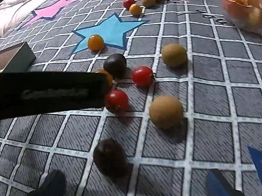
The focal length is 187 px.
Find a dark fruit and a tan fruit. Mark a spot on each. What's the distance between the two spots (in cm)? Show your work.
Dark fruit: at (110, 161), depth ~ 12.5 cm
Tan fruit: at (166, 111), depth ~ 13.7 cm
Difference in the image plane ~ 5.3 cm
Depth difference = 13.7 - 12.5 = 1.2 cm
Total distance = sqrt(difference in the image plane**2 + depth difference**2) = sqrt(5.3**2 + 1.2**2) = 5.4 cm
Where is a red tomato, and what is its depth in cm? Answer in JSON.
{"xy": [116, 100], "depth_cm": 15.6}
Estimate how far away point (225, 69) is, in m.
0.178
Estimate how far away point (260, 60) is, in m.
0.178
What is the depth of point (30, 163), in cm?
15.5
